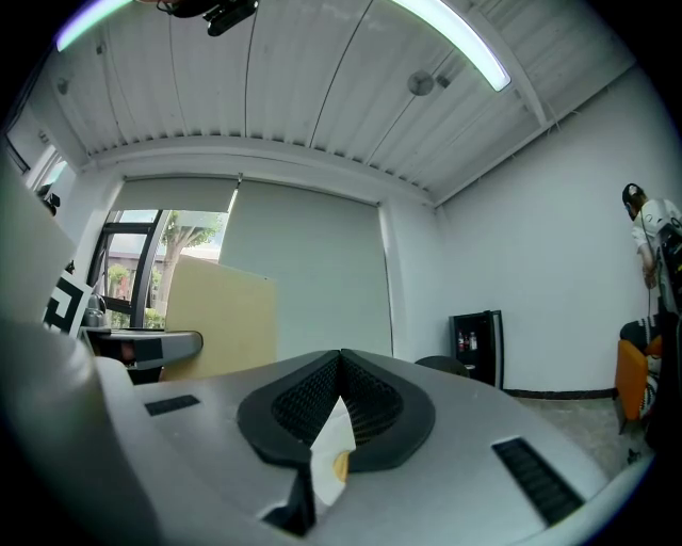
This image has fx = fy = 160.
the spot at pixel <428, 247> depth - 6.3 ft
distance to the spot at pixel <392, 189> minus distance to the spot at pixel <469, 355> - 2.1 ft
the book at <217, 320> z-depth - 0.5 ft
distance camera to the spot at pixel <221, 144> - 3.7 ft
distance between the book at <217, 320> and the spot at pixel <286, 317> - 3.8 ft
